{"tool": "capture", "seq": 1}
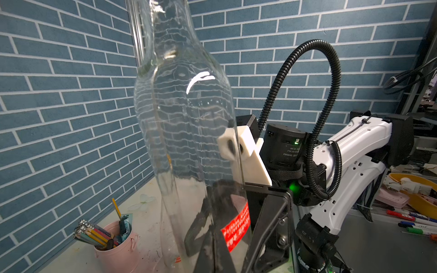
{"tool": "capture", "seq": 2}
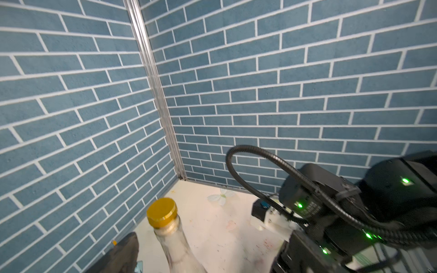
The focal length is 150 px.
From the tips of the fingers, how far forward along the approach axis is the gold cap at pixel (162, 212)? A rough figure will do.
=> 43 mm
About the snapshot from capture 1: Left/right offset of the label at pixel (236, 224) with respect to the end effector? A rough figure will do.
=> right 17 mm
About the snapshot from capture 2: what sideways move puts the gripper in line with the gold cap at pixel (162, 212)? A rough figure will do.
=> left 50 mm
